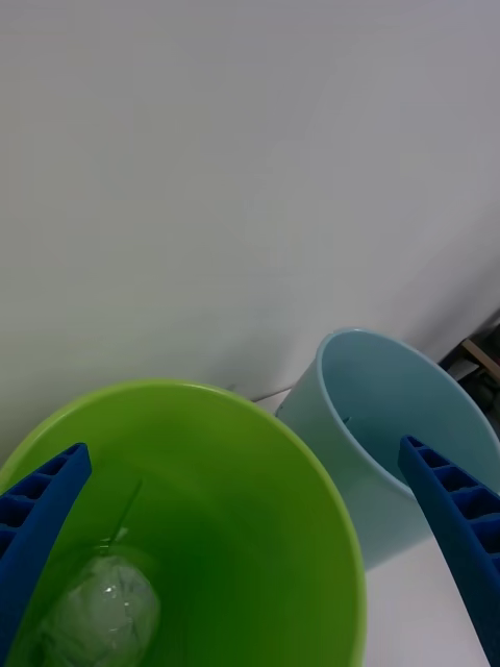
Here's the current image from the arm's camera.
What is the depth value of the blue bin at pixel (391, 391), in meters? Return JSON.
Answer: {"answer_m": 0.395}
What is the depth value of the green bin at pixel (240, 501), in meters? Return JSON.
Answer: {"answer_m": 0.266}
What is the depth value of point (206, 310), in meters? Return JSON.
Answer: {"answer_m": 0.344}
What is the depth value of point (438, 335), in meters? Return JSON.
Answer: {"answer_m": 0.995}
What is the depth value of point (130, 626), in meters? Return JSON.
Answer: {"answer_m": 0.278}
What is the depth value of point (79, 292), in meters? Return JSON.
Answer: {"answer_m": 0.251}
